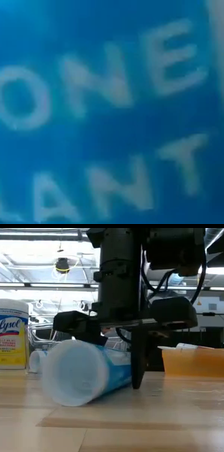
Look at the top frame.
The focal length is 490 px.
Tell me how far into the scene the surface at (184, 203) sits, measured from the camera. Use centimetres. about 5.9 centimetres
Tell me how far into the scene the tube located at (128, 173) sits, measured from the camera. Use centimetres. about 5.8 centimetres
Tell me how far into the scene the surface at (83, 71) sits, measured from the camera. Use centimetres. about 5.5 centimetres
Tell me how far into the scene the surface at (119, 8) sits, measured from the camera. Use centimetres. about 5.3 centimetres
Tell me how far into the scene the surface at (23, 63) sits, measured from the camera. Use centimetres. about 5.6 centimetres
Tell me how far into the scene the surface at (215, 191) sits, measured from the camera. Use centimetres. about 6.0 centimetres
